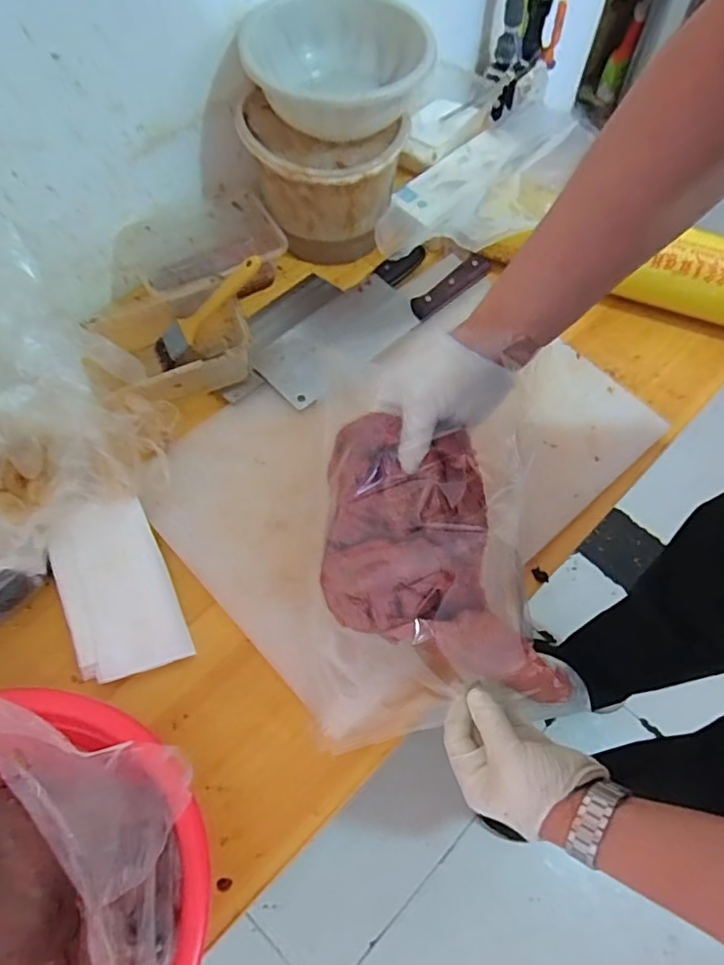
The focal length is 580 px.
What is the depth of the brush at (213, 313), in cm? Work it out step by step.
Edges: (163, 370), (269, 264)
True size across the line of sight ≈ 16.3 cm
Apparent size = sqrt((269 - 163)^2 + (370 - 264)^2) = 150 px
Distance = focal length * true size / apparent size = 580 * 16.3 / 150 = 63.0 cm
